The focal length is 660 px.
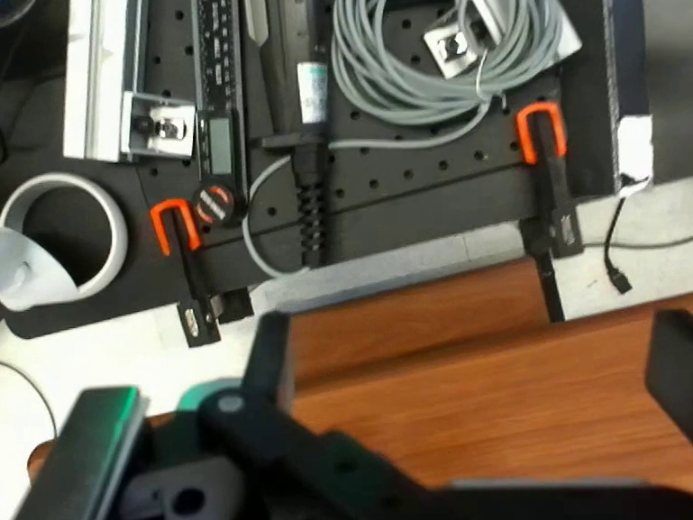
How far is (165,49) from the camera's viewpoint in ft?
1.531

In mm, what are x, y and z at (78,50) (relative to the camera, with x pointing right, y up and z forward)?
(-177, 138, 443)

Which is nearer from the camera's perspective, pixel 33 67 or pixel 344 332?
pixel 33 67

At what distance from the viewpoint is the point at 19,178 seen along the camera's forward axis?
496 mm

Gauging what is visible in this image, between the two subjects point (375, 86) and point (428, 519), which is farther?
point (375, 86)

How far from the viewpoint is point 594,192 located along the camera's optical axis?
450 mm

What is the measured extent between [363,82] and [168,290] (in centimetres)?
20.9

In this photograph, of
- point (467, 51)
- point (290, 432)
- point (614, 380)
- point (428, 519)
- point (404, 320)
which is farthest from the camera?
point (404, 320)

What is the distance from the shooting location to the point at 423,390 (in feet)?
1.577

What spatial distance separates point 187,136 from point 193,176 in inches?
1.11

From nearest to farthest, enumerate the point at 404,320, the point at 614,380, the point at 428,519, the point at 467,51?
the point at 428,519 → the point at 467,51 → the point at 614,380 → the point at 404,320

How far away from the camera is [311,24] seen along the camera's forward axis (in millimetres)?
433

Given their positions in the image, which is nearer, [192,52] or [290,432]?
[290,432]

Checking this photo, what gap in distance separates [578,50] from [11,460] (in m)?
1.401

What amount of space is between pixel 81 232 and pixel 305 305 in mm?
782

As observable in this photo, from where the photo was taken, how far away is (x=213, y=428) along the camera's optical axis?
10.9 centimetres

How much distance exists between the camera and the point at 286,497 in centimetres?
9.2

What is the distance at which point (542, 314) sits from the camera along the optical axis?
1111mm

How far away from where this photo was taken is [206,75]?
0.453 metres

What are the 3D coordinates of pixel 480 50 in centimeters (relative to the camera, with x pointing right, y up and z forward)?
(8.6, 13.3, 42.0)

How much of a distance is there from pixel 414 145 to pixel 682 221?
92.8cm

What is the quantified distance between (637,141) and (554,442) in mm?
220

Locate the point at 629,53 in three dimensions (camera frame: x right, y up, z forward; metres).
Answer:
(0.191, 0.140, 0.443)
